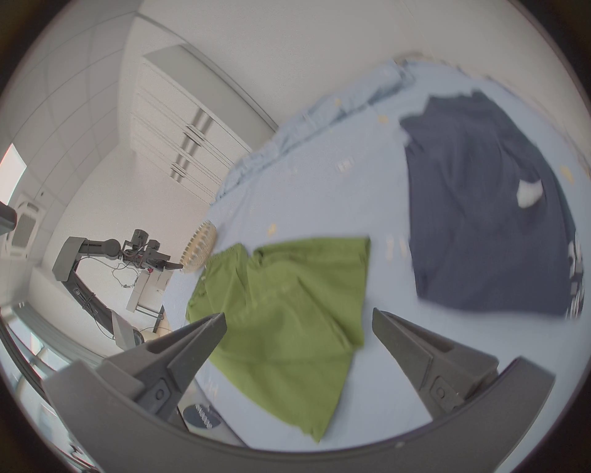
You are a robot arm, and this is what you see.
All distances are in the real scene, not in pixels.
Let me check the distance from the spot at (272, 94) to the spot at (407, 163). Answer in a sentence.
The vector from the spot at (272, 94) to the spot at (407, 163) has a length of 171.3 cm.
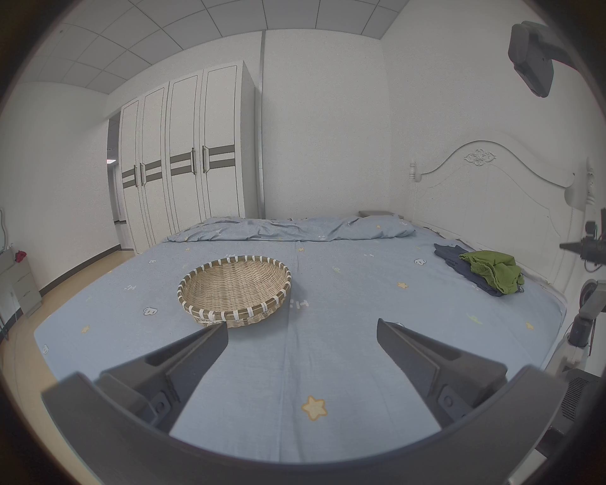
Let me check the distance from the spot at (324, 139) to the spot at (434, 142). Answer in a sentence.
The vector from the spot at (324, 139) to the spot at (434, 142) has a length of 112.8 cm.
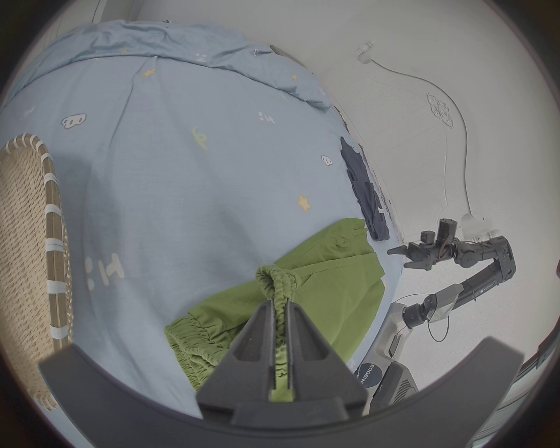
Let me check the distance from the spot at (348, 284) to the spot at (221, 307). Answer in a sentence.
The vector from the spot at (348, 284) to the spot at (221, 307) has a length of 22.7 cm.
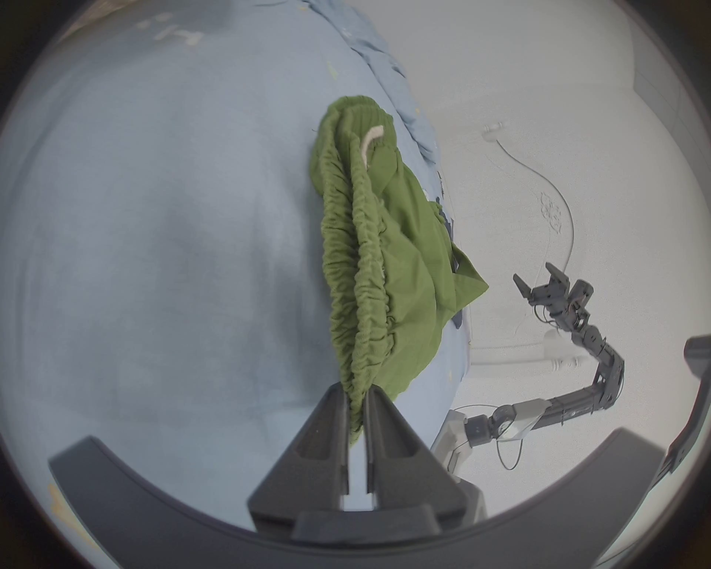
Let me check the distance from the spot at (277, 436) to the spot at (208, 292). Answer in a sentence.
The vector from the spot at (277, 436) to the spot at (208, 292) has a length of 7.5 cm.
